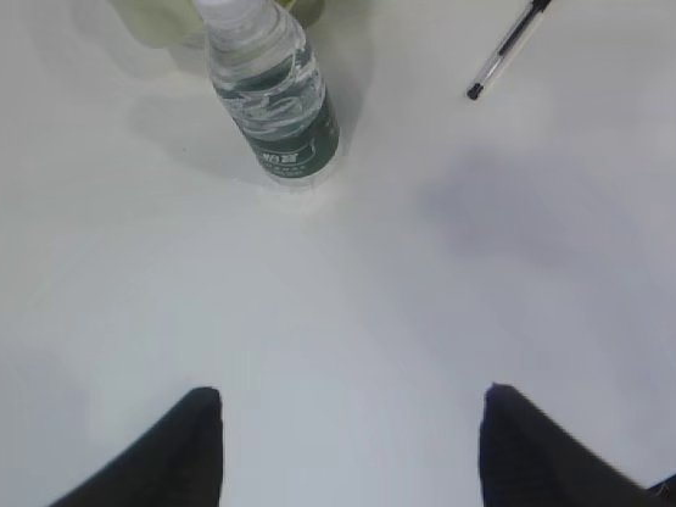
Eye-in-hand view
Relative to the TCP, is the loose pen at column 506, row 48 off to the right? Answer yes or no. Yes.
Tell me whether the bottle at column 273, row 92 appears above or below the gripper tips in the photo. In the photo, the bottle at column 273, row 92 is above the gripper tips.
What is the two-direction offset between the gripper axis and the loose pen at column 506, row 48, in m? You'd move 0.114m to the right and 0.068m up.
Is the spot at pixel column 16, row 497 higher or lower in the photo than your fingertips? In the photo, the spot at pixel column 16, row 497 appears lower than the fingertips.
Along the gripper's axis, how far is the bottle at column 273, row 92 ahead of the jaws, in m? The bottle at column 273, row 92: 0.222m.
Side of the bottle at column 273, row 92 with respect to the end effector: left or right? The answer is left.
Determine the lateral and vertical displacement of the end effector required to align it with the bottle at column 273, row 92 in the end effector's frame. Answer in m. Move 0.038m to the left and 0.049m up.
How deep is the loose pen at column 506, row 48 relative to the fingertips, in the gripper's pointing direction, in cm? The loose pen at column 506, row 48 is 35.8cm ahead.
